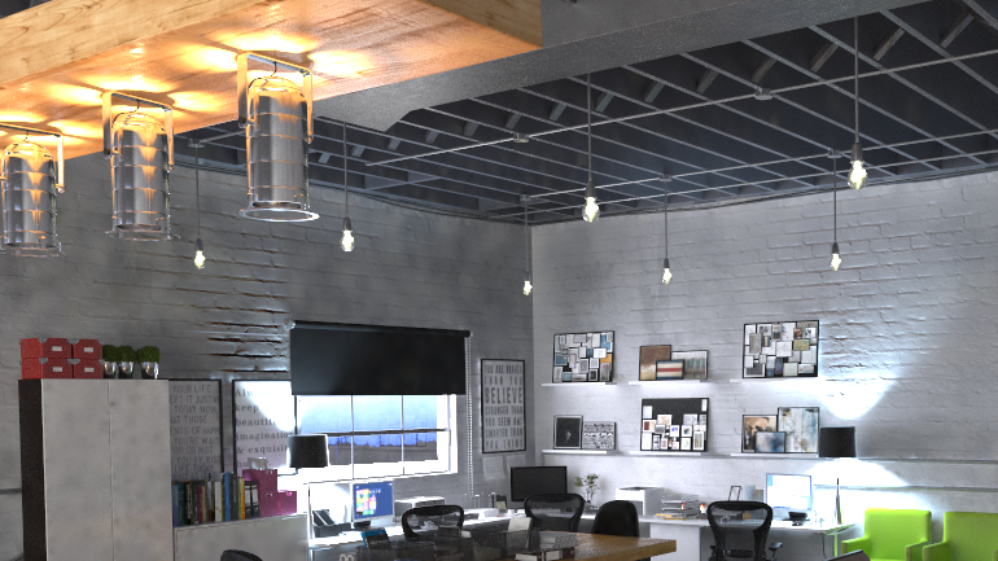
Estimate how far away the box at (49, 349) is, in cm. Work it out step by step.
Edge pixels: (20, 348), (71, 348)
Real span: about 32.6 cm
Span in the image = 71 - 20 = 51 px
Focal length: about 1150 px
Distance from the camera = focal length * real span / span in the image = 1150 * 32.6 / 51 = 735.1 cm
